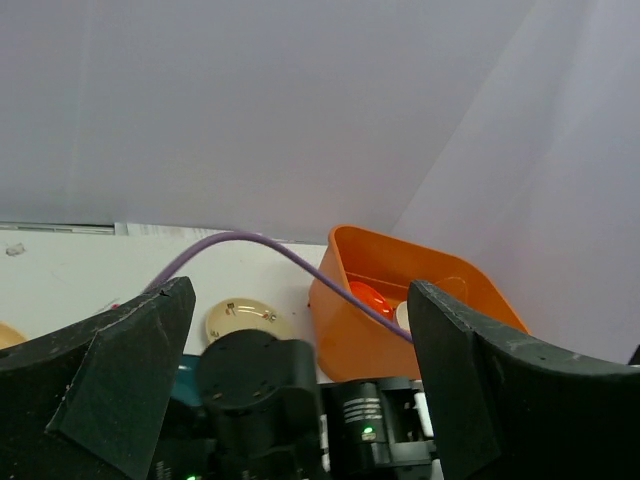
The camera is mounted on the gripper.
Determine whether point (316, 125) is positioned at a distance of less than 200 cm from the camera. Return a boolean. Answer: True
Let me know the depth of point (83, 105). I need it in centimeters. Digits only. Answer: 61.4
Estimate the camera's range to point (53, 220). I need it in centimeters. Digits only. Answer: 71.3
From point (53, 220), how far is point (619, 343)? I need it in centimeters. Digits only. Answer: 106.2
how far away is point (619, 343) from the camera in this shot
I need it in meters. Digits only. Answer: 0.711
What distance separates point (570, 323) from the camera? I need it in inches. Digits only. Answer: 30.5
